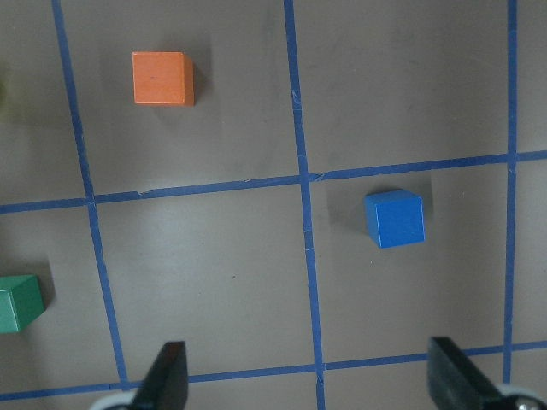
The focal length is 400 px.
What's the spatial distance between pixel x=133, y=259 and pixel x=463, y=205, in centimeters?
39.0 cm

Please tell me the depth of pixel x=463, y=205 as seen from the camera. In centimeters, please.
45.9 cm

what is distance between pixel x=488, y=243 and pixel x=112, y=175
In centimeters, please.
44.3 cm

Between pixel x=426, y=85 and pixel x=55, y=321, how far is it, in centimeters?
51.3 cm

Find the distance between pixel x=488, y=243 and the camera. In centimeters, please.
46.9 cm

